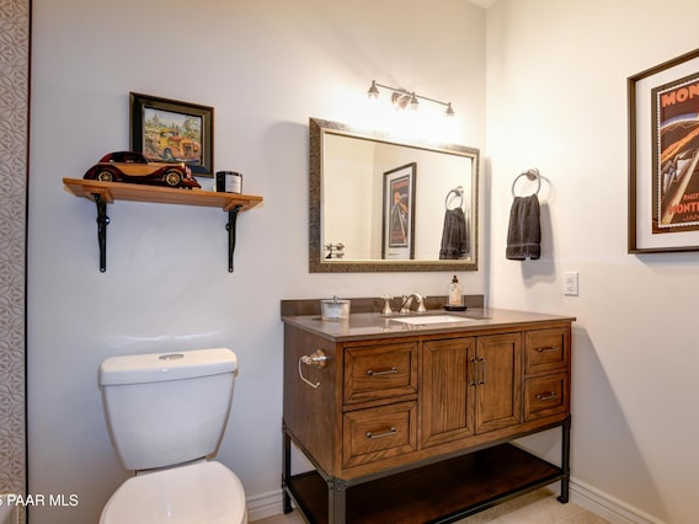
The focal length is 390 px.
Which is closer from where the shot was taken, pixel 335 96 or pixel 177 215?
pixel 177 215

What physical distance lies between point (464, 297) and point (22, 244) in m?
2.09

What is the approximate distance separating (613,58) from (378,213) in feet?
4.21

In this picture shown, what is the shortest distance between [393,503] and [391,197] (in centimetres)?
144

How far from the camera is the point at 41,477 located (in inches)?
56.0

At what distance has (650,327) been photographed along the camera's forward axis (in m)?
1.63

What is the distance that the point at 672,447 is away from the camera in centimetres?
156

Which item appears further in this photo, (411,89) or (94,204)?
(411,89)

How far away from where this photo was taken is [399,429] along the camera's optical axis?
1.43 metres

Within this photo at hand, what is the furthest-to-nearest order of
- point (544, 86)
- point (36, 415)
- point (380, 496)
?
point (544, 86) > point (380, 496) > point (36, 415)

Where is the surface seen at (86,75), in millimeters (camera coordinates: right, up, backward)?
(-1004, 713, -1490)

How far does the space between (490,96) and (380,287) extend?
54.7 inches

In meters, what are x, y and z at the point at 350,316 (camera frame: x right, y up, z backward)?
(0.00, -0.27, -1.88)

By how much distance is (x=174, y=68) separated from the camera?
5.35 ft

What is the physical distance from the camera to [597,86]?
1832mm

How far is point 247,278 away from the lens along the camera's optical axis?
175 cm

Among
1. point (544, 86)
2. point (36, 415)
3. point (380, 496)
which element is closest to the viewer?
point (36, 415)

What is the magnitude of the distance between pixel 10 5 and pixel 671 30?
250 cm

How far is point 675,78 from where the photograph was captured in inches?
61.1

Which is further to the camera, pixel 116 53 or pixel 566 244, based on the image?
pixel 566 244

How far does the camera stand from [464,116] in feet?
7.67

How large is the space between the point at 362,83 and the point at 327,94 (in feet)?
0.73

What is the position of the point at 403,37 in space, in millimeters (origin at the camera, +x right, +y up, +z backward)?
(299, 1251, -2158)
